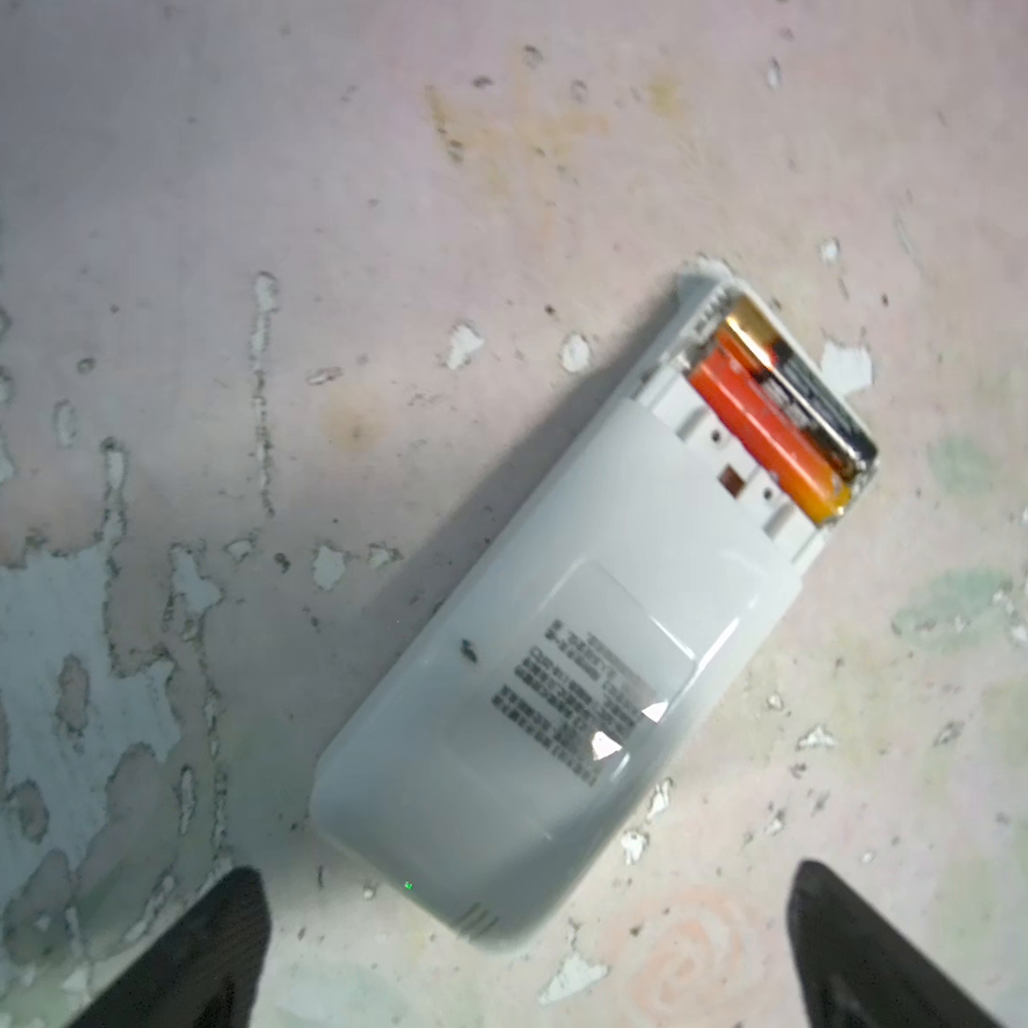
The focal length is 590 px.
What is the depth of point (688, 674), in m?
0.116
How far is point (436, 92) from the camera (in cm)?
11.3
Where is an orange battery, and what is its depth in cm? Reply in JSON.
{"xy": [722, 381], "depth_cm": 11.4}
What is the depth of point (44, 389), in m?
0.105
